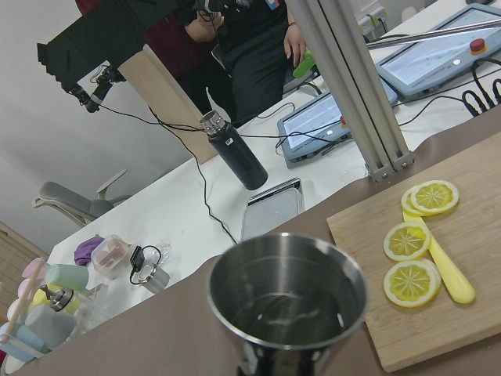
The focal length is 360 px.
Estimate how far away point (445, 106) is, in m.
0.772
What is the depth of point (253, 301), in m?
0.233
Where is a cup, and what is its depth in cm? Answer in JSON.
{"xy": [287, 294], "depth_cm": 23.7}
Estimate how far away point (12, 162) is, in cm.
248.6
